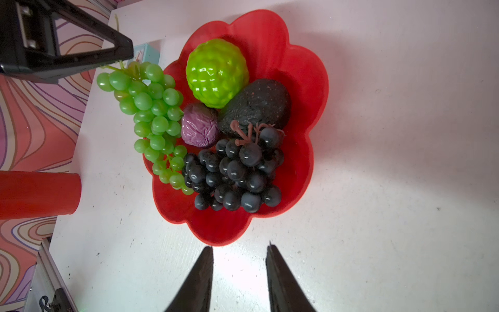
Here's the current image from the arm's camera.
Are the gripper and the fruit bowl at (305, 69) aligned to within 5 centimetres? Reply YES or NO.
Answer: NO.
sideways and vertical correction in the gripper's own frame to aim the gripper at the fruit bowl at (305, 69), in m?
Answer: Right: 0.06 metres / up: 0.08 metres.
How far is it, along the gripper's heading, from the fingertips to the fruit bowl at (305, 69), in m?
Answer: ~0.13 metres.
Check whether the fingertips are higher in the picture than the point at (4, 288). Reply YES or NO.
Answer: YES.
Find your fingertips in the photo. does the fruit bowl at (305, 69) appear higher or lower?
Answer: Higher.
